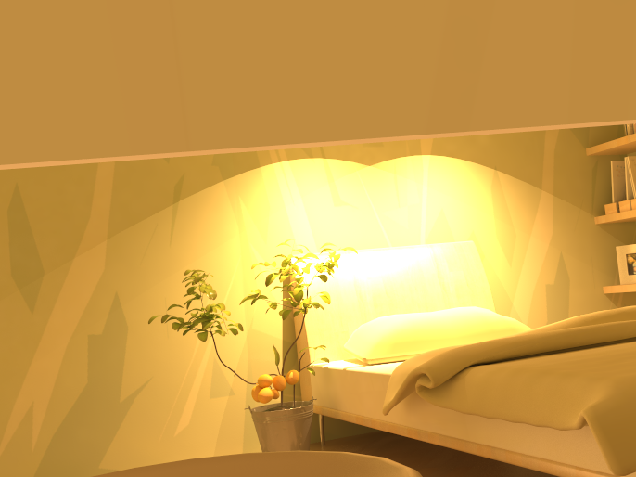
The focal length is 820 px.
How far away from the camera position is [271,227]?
3950 mm

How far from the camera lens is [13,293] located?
11.6 feet

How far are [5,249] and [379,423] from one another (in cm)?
174

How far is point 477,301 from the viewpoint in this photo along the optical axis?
410 centimetres

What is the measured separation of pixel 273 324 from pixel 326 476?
3.30m

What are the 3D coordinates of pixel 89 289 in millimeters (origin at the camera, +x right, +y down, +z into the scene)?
(-985, 218, 3638)

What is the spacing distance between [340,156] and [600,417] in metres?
2.56

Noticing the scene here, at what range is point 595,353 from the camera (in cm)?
243

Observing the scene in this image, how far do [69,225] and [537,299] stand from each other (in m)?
2.44

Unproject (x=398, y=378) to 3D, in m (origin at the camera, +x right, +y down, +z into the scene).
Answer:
(0.27, 0.47, 2.74)

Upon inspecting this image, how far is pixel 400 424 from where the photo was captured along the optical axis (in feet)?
9.41

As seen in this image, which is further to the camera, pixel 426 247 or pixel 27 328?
pixel 426 247

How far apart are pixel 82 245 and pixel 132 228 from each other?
8.8 inches

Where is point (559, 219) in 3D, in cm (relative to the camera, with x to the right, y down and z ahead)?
(136, -11, 455)

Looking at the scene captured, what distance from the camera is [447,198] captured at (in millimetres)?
4304

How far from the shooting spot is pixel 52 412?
139 inches

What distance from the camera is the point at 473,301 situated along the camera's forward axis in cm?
409

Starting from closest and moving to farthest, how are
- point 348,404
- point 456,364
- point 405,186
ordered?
point 456,364 → point 348,404 → point 405,186

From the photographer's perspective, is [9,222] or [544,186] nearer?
[9,222]

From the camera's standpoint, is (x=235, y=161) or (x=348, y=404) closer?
(x=348, y=404)

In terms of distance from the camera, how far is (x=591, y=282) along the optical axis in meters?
4.58

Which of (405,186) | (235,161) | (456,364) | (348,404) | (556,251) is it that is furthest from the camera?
(556,251)

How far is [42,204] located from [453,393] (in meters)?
2.08
